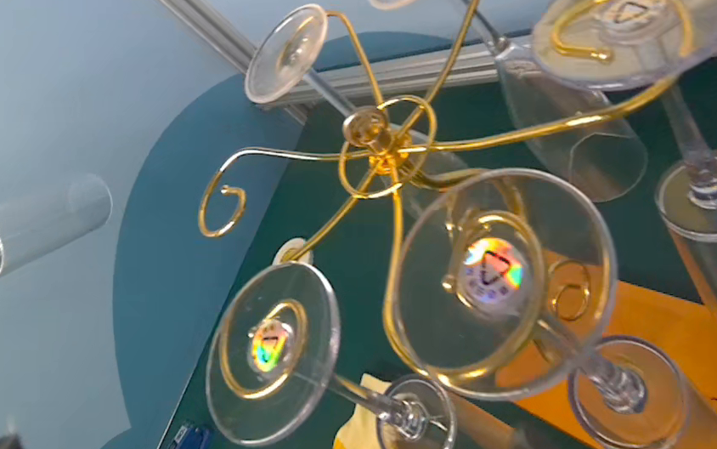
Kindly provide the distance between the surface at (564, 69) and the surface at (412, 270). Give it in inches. ~3.6 in
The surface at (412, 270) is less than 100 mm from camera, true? No.
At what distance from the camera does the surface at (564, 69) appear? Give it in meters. The depth is 0.227 m.
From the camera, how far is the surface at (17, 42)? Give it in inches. The surface at (17, 42) sits about 27.5 in away.
